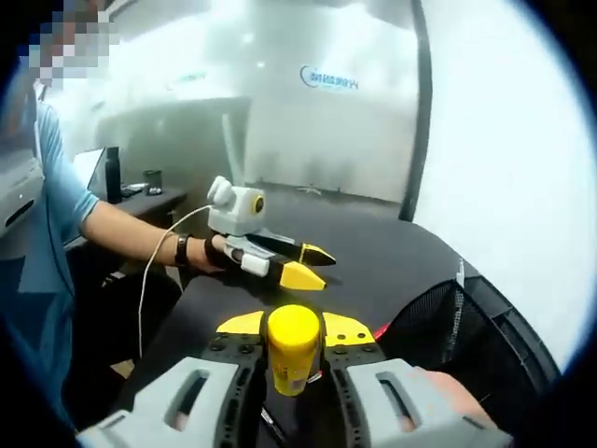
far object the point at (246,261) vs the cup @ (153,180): The cup @ (153,180)
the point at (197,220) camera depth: 862 millimetres
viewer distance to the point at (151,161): 762 millimetres
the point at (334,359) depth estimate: 60 millimetres
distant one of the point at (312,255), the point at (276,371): The point at (312,255)
